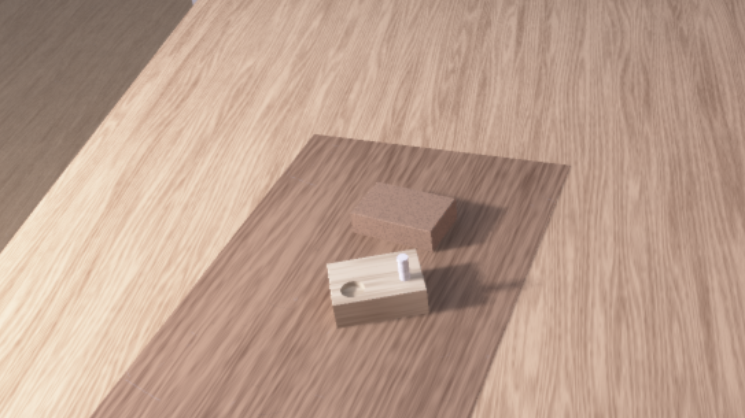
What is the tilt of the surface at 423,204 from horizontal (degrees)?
0

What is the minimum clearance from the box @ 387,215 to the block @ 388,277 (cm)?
3.1

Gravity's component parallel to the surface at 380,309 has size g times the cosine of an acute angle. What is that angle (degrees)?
0

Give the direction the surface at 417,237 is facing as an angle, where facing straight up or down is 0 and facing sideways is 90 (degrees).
90

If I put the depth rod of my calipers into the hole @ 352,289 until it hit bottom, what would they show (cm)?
0.7

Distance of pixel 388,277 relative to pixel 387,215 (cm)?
10.1

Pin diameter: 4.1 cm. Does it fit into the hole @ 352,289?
no

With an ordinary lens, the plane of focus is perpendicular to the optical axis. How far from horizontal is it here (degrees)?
53

